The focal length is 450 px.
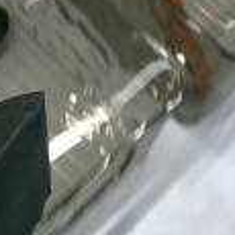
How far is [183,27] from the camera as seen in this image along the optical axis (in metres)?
0.214

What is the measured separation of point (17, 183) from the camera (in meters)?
0.085

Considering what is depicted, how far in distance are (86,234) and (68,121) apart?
6.4cm

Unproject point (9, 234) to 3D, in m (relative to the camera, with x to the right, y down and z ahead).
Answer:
(-0.019, 0.021, 0.083)

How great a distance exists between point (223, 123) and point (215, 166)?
3.1cm

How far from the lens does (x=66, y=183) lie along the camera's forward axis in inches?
9.64

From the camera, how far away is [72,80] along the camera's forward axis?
0.272 m

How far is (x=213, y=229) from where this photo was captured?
248 mm

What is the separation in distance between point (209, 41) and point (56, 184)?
0.110m

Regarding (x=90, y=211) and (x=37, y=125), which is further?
(x=90, y=211)

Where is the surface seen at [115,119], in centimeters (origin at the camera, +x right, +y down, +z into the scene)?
(-0.1, 0.1, 26.5)

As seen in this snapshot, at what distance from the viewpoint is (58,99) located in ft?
0.873

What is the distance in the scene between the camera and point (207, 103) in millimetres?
258

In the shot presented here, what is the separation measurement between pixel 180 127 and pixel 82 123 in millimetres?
60

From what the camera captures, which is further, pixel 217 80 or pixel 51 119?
pixel 51 119

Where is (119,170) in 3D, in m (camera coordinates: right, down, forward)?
(0.002, 0.029, 0.250)

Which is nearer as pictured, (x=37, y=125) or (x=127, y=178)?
(x=37, y=125)

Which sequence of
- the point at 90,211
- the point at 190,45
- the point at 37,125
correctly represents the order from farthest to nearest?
the point at 90,211 → the point at 190,45 → the point at 37,125

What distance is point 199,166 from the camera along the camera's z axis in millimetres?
264

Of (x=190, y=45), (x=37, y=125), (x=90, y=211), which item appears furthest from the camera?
(x=90, y=211)

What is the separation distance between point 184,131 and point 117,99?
0.151 feet

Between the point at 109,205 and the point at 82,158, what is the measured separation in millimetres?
30

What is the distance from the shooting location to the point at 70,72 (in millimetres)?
275
